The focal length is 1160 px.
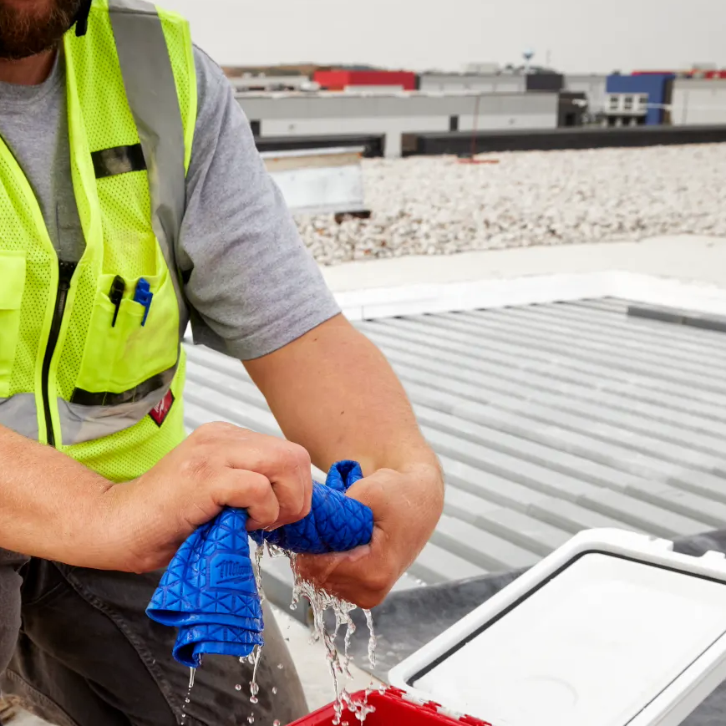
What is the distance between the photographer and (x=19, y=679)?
1530 mm

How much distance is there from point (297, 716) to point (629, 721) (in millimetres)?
465

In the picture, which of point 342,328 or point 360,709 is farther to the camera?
point 342,328

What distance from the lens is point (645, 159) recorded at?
13.9 metres

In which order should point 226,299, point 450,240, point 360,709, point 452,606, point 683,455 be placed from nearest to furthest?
point 360,709, point 226,299, point 452,606, point 683,455, point 450,240

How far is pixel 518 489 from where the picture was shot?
270cm

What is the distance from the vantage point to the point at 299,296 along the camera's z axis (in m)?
1.46

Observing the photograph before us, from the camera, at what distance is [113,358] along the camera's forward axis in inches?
53.2

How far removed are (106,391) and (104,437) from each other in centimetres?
6

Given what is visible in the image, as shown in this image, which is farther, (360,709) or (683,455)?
(683,455)

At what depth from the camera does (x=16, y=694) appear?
1.63m

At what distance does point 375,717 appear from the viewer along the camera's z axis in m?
1.27

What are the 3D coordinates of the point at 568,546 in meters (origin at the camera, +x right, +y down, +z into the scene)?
(0.30, 0.27, 1.70)

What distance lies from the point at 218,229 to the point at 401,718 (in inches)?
24.7

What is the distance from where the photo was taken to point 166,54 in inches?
56.5

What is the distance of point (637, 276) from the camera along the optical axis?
5368mm

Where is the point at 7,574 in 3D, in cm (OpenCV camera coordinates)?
(-41, 24, 129)

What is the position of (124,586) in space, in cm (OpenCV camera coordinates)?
(-29, 27, 138)

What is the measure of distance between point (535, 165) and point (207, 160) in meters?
12.2

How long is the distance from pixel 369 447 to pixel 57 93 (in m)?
0.55

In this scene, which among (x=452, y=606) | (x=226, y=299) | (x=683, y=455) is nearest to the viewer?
(x=226, y=299)

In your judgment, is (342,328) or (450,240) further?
(450,240)

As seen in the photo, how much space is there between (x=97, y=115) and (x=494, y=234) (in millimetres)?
6194
